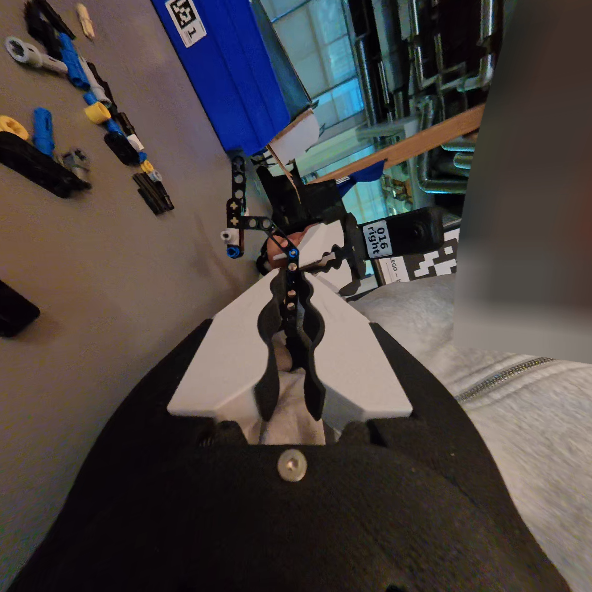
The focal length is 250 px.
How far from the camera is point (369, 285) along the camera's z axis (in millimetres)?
788

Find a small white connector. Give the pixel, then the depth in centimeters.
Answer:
[229, 236], 13.5 centimeters

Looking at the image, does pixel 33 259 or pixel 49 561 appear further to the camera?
pixel 33 259

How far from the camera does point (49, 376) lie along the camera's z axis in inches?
2.92

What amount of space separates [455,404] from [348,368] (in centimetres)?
2.9

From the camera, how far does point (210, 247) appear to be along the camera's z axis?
0.679ft

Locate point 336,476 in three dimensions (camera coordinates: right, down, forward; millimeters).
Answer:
(8, 35, 49)

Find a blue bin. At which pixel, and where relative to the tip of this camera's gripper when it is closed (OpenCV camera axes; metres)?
[230,70], offset (-0.081, -0.265, 0.155)

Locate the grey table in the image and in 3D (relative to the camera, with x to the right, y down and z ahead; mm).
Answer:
(96, 320), at (-75, 9, 94)

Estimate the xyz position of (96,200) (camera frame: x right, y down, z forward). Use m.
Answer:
(-0.091, -0.044, 0.113)

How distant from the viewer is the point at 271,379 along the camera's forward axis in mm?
74

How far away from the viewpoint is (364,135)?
15.580ft

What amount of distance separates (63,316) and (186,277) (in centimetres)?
7.8

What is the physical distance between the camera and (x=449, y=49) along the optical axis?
9.784 ft

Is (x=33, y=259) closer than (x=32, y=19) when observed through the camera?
Yes

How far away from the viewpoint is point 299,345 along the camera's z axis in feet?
0.90

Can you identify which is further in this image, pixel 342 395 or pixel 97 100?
pixel 97 100

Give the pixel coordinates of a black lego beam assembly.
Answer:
(238,192)

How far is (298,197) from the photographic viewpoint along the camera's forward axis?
2.26m

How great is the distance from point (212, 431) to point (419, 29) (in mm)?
4953

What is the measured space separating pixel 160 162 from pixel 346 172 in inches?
107.22
